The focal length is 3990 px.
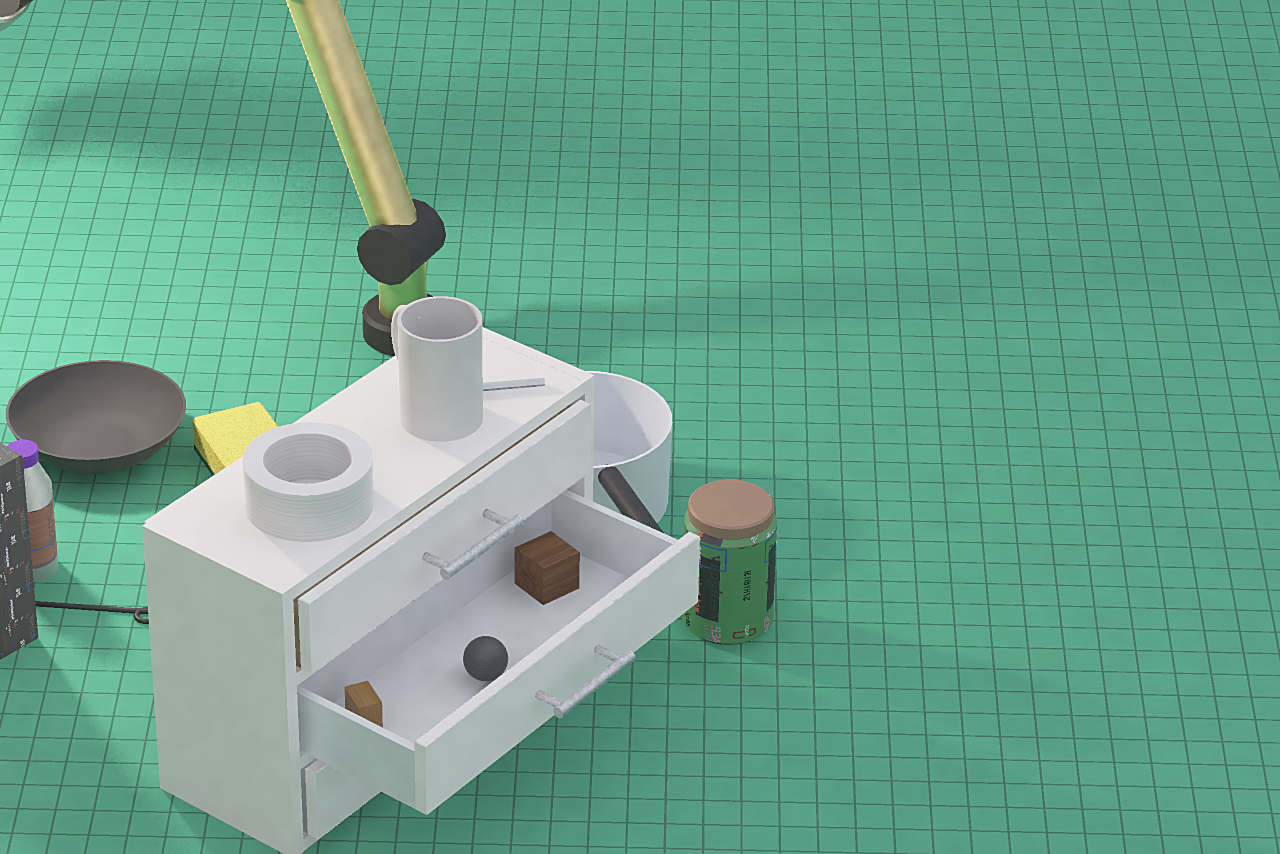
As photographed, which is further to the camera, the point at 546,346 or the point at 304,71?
the point at 304,71

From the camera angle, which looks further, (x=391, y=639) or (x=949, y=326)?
(x=949, y=326)

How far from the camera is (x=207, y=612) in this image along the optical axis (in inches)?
133.47

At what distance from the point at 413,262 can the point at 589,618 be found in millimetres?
715

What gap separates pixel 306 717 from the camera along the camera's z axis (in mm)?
3407

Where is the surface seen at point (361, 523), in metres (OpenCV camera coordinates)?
(-0.237, 0.082, 3.397)

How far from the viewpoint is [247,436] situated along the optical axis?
394.8 centimetres

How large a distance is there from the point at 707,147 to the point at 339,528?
1.245 metres

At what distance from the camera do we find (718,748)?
361.0 cm

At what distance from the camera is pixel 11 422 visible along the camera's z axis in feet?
12.972

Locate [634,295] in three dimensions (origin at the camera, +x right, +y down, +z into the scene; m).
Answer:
(-0.006, -0.140, 4.247)

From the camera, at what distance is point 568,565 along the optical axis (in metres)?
3.603

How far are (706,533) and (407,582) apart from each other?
35.0 cm

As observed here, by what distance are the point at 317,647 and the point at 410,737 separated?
0.449ft

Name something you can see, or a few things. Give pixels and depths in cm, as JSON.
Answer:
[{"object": "block", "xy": [547, 568], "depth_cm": 358.6}, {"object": "bowl", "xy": [97, 414], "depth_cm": 403.1}]

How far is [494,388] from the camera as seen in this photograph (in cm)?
357.0

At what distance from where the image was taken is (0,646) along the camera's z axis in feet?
12.124
